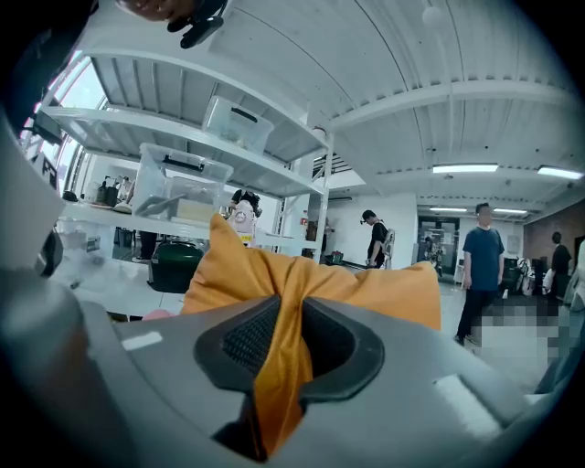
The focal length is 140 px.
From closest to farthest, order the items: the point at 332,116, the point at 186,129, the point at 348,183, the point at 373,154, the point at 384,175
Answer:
the point at 186,129 < the point at 332,116 < the point at 373,154 < the point at 384,175 < the point at 348,183

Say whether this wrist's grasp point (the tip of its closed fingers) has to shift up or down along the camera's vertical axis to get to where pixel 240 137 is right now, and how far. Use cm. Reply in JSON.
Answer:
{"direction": "up", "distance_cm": 58.4}

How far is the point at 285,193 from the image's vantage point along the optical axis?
1.266m

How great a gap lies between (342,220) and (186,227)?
486.3cm

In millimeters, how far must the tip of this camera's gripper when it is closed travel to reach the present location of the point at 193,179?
626

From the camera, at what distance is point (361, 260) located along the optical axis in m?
4.183

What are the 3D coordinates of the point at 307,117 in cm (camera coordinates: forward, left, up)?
(145.8, -17.8, 140.7)

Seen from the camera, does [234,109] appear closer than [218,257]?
No

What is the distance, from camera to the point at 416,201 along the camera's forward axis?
330.1 cm

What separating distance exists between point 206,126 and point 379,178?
3648 mm

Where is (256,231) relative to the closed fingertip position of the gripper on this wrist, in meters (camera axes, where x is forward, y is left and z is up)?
(0.618, 0.191, 0.040)

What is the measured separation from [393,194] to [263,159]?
4.454 metres

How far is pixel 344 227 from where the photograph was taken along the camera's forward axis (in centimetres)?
473.2

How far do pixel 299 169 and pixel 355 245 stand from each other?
376.7 centimetres

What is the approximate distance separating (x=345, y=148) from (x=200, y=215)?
2.637 meters

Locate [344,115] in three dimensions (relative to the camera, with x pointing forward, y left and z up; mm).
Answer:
(1602, -734, 1644)

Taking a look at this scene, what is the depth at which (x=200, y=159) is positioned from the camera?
480mm

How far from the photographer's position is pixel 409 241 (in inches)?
127.81

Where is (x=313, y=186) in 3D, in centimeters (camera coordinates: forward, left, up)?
(96.9, -14.9, 30.6)

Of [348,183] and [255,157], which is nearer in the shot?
[255,157]

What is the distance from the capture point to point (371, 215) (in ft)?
6.827

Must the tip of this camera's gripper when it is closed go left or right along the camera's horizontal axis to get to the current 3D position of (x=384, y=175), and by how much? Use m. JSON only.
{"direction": "right", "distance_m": 2.233}

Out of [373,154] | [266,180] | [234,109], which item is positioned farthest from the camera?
[373,154]

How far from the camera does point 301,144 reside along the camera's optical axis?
111.0 cm

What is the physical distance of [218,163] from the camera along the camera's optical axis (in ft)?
1.742

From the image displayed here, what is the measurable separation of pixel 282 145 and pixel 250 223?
0.888m

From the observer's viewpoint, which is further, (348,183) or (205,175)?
(348,183)
